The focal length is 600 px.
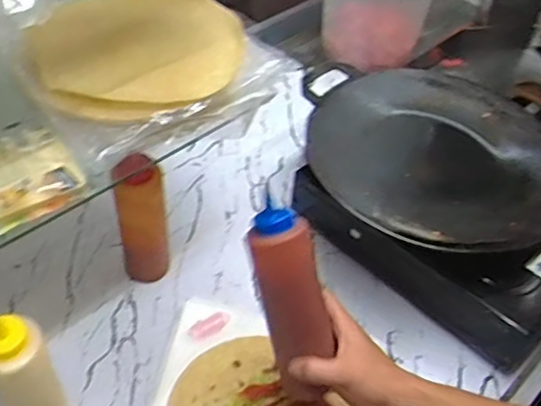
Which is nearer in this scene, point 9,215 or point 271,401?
point 9,215

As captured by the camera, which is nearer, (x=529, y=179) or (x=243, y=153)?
(x=529, y=179)

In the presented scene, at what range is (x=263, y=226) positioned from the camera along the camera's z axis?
0.563 metres

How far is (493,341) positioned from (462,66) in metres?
0.585

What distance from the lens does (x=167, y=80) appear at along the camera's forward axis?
0.572 meters

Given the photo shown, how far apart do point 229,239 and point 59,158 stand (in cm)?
34.6

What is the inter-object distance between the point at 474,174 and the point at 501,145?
60 millimetres

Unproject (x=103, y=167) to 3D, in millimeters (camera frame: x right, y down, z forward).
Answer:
(-150, -32, 536)

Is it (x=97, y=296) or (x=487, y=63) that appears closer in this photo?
(x=97, y=296)

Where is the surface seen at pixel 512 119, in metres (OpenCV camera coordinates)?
(0.330, -0.114, 0.837)

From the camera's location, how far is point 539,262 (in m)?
0.738

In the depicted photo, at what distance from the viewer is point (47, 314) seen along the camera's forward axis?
0.737m

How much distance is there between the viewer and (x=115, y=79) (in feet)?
1.858

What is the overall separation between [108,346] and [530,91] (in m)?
0.805

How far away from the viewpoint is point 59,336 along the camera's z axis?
71.8 centimetres

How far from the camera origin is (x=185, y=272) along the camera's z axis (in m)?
0.795

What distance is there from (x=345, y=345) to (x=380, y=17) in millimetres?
794

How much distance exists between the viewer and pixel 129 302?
75.6 cm

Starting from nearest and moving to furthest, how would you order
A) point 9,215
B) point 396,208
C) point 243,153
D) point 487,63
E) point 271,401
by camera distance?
point 9,215 < point 271,401 < point 396,208 < point 243,153 < point 487,63

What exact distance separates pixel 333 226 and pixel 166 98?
33.4 centimetres

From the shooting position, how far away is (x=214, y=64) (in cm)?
59.8

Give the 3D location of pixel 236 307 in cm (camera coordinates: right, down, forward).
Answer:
(-4.2, 13.0, 74.8)

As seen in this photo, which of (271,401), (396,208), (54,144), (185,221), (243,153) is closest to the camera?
(54,144)
